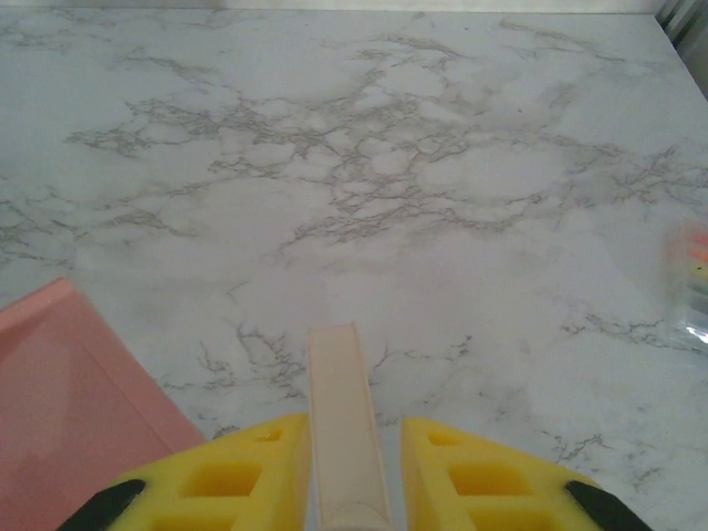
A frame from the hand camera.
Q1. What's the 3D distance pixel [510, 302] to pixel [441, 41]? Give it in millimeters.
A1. ~273mm

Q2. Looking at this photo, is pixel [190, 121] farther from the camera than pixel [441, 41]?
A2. no

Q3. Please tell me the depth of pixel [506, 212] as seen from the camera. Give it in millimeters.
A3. ~326mm

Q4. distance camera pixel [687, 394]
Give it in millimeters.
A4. ~269mm

